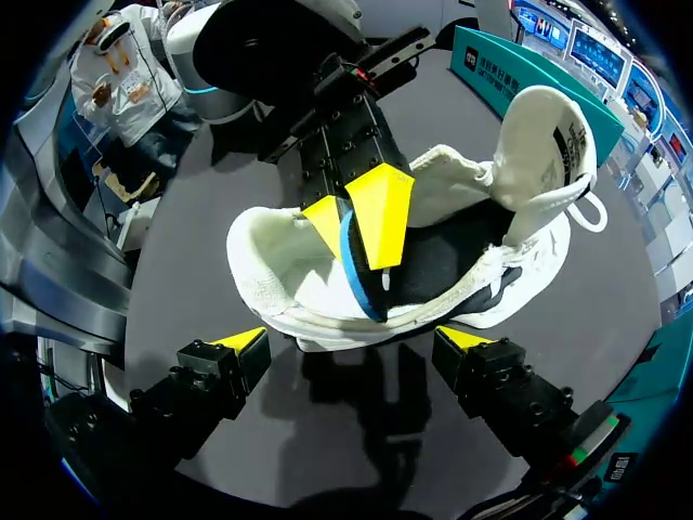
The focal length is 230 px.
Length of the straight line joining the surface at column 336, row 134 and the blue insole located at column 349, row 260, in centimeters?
about 6.2 cm

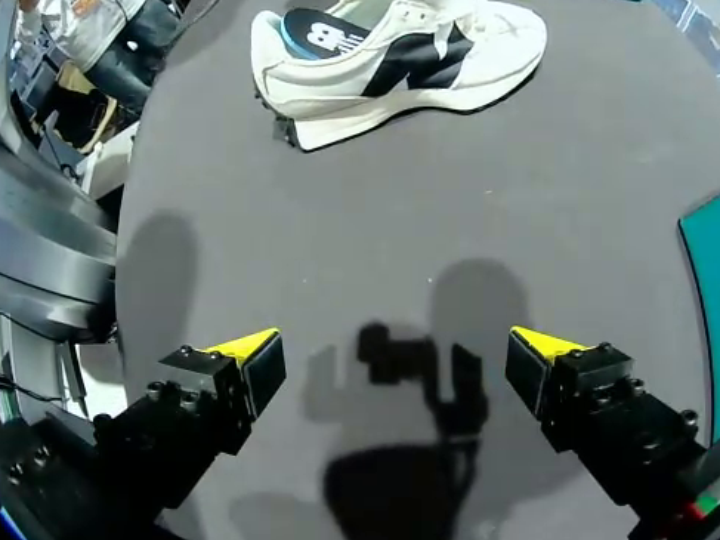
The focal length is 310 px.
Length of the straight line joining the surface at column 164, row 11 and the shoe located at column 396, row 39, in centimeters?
about 110.1 cm

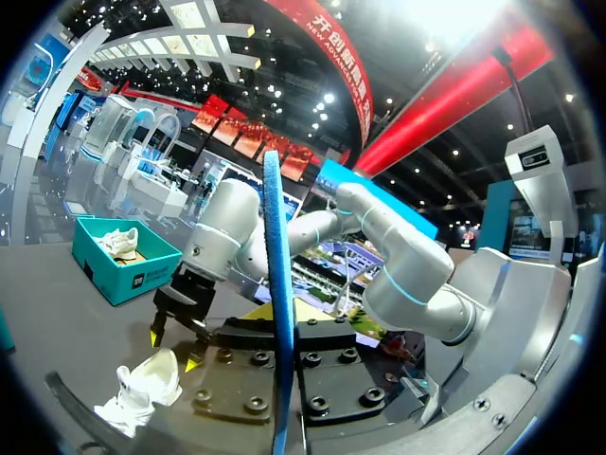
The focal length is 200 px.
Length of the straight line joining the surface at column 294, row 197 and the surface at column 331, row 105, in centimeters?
about 301.3 cm

